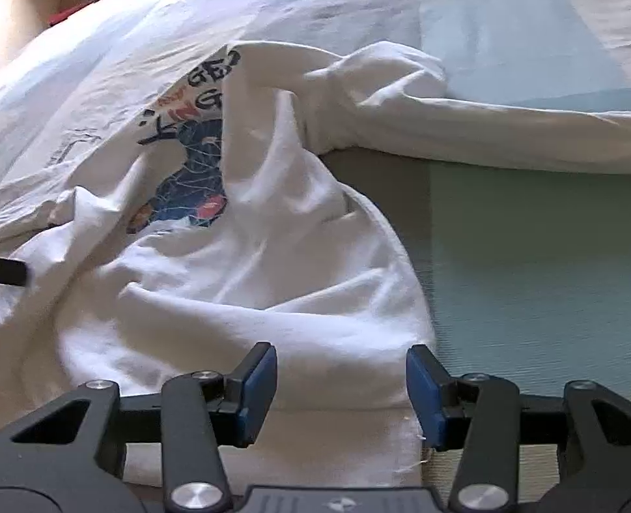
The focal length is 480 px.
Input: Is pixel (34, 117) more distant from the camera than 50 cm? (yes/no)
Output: Yes
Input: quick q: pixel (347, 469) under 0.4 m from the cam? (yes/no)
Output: Yes
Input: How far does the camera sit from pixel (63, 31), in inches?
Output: Roughly 50.1 in
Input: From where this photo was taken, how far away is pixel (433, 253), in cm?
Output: Roughly 26.7 cm
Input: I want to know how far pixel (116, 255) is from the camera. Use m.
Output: Roughly 0.351 m
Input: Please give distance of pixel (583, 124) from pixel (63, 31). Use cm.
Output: Roughly 155.5 cm
